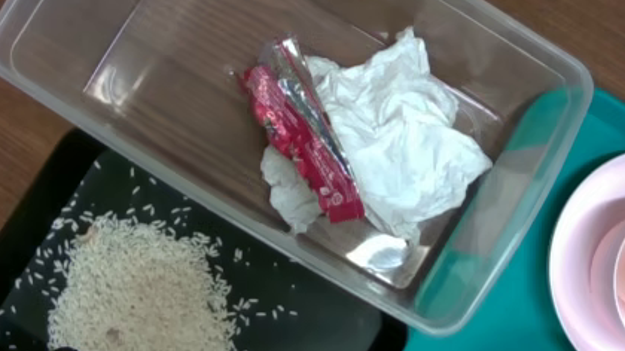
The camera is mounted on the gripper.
What's the camera depth reading for the surface at x=194, y=228? Answer in centimeters.
Answer: Looks like 36.1 cm.
Give me the range from the camera to the surface at x=372, y=269. Answer in centimeters.
Answer: I'd say 36.1 cm.
What's the z-distance of the surface at x=537, y=153 from the camera? Answer in centimeters.
Answer: That's 30.2 cm.
Give me the depth of the surface at x=296, y=335. Answer in centimeters.
Answer: It's roughly 35.5 cm from the lens.
how far away is the surface at x=441, y=104 from the camera in this shot
Answer in centimeters.
Answer: It's roughly 34.9 cm from the lens.
